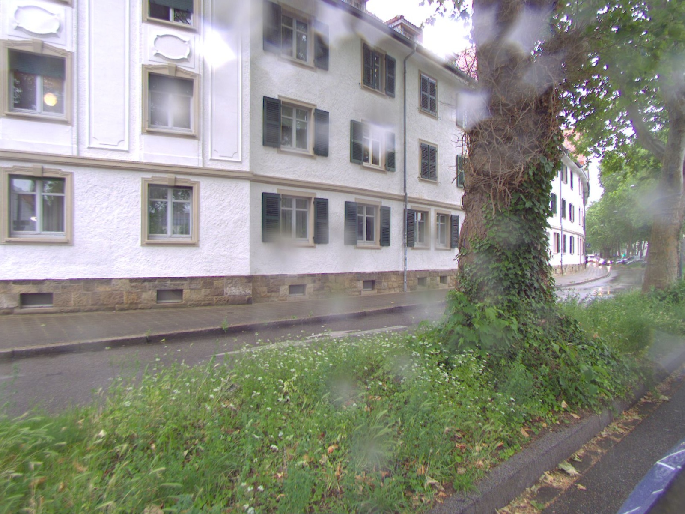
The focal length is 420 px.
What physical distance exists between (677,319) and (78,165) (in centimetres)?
1309

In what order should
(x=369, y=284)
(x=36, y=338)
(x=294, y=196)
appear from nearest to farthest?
(x=36, y=338), (x=294, y=196), (x=369, y=284)

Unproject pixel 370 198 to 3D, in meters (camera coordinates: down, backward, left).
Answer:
(-2.13, -16.31, -1.06)

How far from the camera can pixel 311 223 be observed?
571 inches

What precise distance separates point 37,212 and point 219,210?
4532mm

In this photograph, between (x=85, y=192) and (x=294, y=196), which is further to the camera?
(x=294, y=196)

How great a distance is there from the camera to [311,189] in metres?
14.4

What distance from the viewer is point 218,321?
9.69 metres

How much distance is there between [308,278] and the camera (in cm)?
1428

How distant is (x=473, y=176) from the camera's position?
196 inches

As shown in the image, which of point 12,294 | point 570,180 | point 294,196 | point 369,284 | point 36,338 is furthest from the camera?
point 570,180

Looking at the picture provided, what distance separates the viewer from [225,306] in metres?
12.0

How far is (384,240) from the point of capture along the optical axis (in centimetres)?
1678

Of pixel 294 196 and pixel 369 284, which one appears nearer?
pixel 294 196

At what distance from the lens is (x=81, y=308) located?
10.7 meters

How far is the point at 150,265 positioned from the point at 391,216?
31.0 ft

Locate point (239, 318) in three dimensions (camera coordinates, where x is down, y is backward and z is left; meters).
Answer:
(1.41, -10.08, 2.46)

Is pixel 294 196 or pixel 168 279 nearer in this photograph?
pixel 168 279

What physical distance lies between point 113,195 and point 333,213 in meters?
7.01

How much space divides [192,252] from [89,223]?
2678mm

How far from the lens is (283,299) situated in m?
13.7

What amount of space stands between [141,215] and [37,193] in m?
2.49

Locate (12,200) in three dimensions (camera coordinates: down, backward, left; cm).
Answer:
(-136, -1035, 826)
